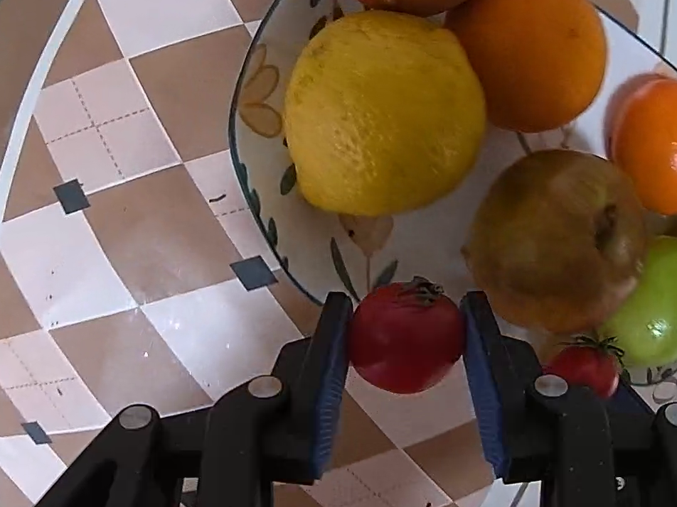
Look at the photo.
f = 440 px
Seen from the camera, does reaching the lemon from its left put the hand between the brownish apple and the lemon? no
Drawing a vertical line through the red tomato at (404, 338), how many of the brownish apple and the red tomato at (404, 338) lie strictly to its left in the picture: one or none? none
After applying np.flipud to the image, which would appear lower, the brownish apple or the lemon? the lemon
